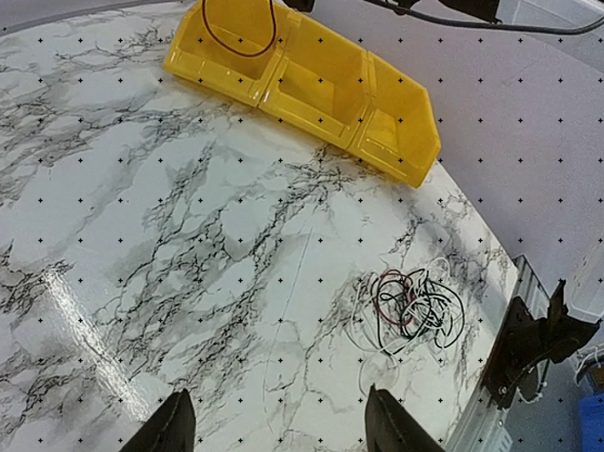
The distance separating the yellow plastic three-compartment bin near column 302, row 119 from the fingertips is 14 in.
